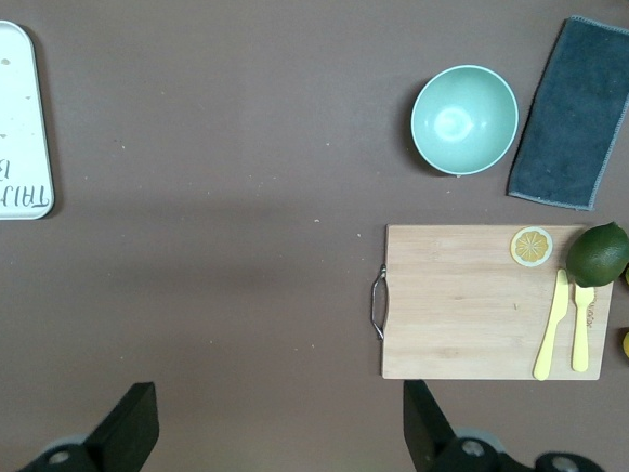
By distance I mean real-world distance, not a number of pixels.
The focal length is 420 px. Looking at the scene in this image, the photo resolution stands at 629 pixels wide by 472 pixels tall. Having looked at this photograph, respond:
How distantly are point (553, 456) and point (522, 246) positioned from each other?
54.7 cm

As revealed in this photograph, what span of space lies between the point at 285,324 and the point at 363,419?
0.201 metres

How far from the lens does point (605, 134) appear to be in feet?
1.873

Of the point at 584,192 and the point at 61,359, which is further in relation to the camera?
the point at 61,359

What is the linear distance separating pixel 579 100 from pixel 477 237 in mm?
226

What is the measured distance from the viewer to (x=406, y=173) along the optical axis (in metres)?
0.589

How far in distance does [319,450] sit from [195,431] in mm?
204

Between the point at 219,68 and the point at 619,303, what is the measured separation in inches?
26.29

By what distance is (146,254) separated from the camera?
61.3 centimetres

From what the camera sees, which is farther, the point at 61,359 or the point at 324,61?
the point at 61,359

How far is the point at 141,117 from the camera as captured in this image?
0.576m

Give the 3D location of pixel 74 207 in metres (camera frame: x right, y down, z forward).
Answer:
(-0.349, -0.042, 0.600)

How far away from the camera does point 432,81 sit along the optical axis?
52.2 cm

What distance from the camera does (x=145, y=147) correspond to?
0.584m

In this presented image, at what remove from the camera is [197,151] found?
0.584 metres

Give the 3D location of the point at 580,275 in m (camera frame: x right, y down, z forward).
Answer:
(0.354, 0.053, 0.558)

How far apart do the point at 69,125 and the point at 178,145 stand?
155 mm

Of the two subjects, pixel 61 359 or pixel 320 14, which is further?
pixel 61 359

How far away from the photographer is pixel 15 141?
1.904 feet

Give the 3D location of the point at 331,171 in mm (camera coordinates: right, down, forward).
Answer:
(24, -90, 589)

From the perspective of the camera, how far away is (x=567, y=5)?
0.547 meters
